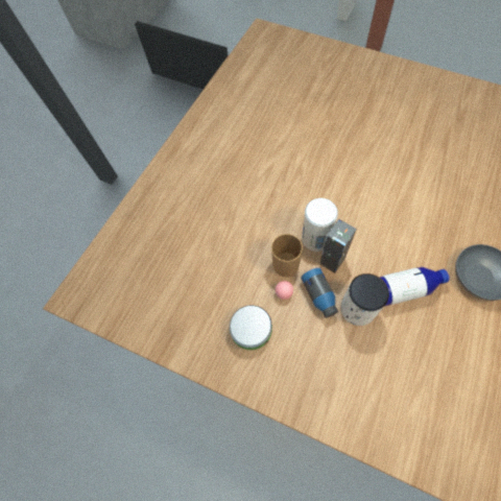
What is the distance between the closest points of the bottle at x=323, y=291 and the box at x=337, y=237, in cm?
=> 1.9
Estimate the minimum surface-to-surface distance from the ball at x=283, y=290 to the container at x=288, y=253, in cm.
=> 1.7
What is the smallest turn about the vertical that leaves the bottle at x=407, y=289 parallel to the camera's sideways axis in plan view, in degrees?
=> 12
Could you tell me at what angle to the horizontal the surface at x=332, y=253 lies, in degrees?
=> 90
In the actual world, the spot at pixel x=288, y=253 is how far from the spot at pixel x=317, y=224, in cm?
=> 12.8
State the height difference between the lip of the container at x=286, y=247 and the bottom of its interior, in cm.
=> 8.4
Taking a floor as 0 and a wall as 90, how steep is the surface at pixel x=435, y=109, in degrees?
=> 0
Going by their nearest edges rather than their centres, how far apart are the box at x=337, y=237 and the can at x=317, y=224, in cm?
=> 0.7
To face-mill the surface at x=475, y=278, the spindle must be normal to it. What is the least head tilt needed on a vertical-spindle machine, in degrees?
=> 0
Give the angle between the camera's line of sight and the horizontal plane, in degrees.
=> 64
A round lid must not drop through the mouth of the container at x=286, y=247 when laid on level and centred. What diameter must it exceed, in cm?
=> 6.0
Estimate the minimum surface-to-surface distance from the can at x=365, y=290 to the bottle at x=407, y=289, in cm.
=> 0.8
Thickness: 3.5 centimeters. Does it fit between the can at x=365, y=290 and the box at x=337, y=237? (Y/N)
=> Y
